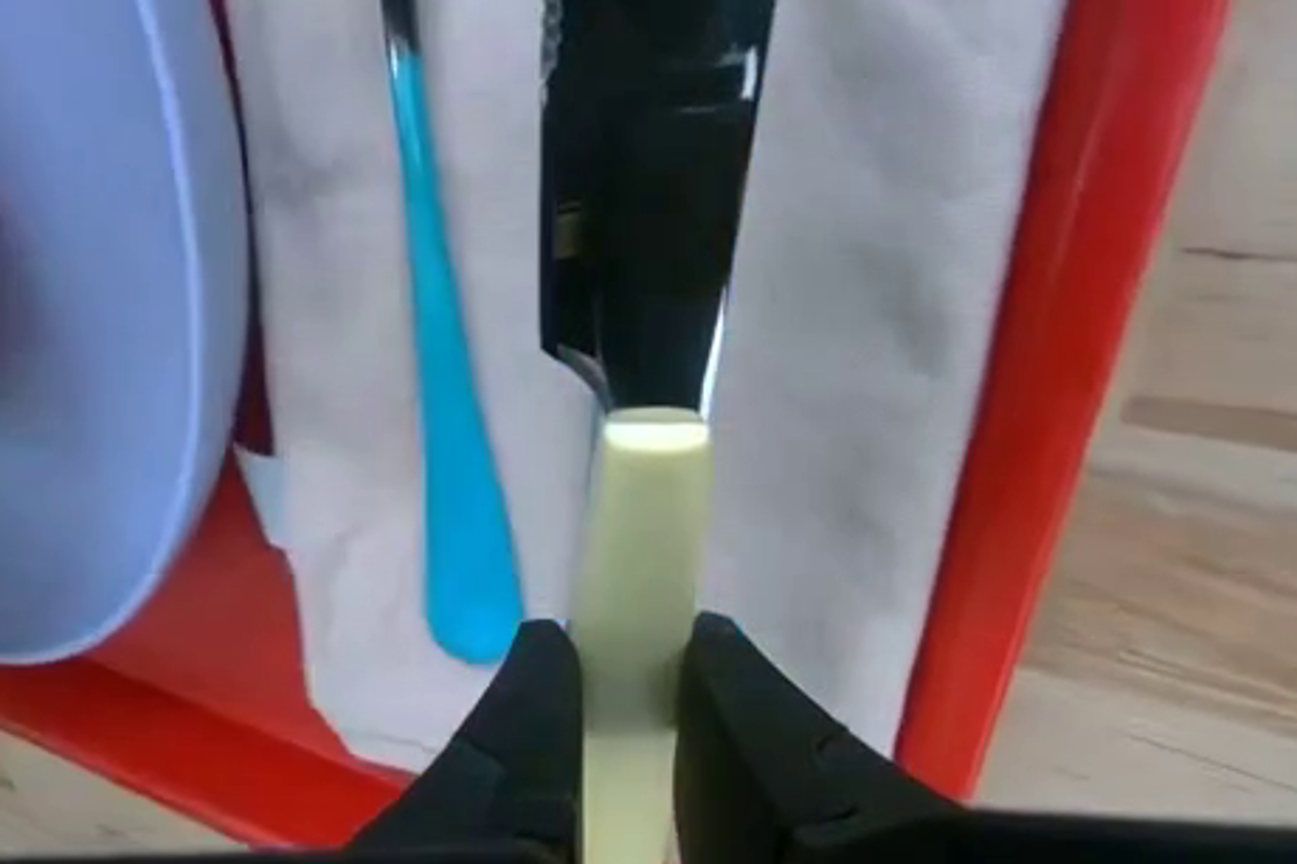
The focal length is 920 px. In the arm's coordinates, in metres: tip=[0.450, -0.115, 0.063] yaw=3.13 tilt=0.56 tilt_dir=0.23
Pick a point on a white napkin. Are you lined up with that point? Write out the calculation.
White napkin: at (867, 325)
Going straight down, the gripper lands at: (736, 509)
Gap right in the image: about 0.015 m
Gap up in the image: about 0.032 m
Image right, in the arm's axes = (cos(yaw), sin(yaw)) = (cos(3.13), sin(3.13)) = (-1.000, 0.012)
Image up, in the arm's axes = (-sin(yaw), cos(yaw)) = (-0.012, -1.000)
Move = gap right * image right + gap up * image up = 0.015 * (-1.000, 0.012) + 0.032 * (-0.012, -1.000) = (-0.015, -0.032) m
Goal = tip + move = (0.450, -0.115) + (-0.015, -0.032) = (0.435, -0.147) m
Length of the move = sqrt((-0.015)^2 + (-0.032)^2) = 0.035 m
Lined up (within 0.02 m)? 0.035 >= 0.02, so no
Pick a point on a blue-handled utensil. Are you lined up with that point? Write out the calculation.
Blue-handled utensil: at (445, 412)
Going straight down, the gripper lands at: (736, 509)
Gap right in the image: about -0.053 m
Gap up in the image: about 0.005 m
Image right, in the arm's axes = (cos(yaw), sin(yaw)) = (cos(3.13), sin(3.13)) = (-1.000, 0.012)
Image up, in the arm's axes = (-sin(yaw), cos(yaw)) = (-0.012, -1.000)
Move = gap right * image right + gap up * image up = -0.053 * (-1.000, 0.012) + 0.005 * (-0.012, -1.000) = (0.053, -0.006) m
Goal = tip + move = (0.450, -0.115) + (0.053, -0.006) = (0.503, -0.121) m
Length of the move = sqrt(0.053^2 + (-0.006)^2) = 0.053 m
Lined up (within 0.02 m)? 0.053 >= 0.02, so no
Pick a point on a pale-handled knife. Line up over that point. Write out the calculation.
Pale-handled knife: at (640, 553)
Going straight down, the gripper lands at: (736, 509)
Gap right in the image: about 0.005 m (measured in the arm's xy plane; from this camera angle, the point appears left of the landing spot)
Gap up in the image: about 0.019 m (measured in the arm's xy plane; from this camera angle, the point appears below the landing spot)
Image right, in the arm's axes = (cos(yaw), sin(yaw)) = (cos(3.13), sin(3.13)) = (-1.000, 0.012)
Image up, in the arm's axes = (-sin(yaw), cos(yaw)) = (-0.012, -1.000)
Move = gap right * image right + gap up * image up = 0.005 * (-1.000, 0.012) + 0.019 * (-0.012, -1.000) = (-0.005, -0.019) m
Goal = tip + move = (0.450, -0.115) + (-0.005, -0.019) = (0.445, -0.134) m
Length of the move = sqrt((-0.005)^2 + (-0.019)^2) = 0.01965 m
Lined up to begin with (within 0.02 m)? 0.01965 < 0.02, so yes
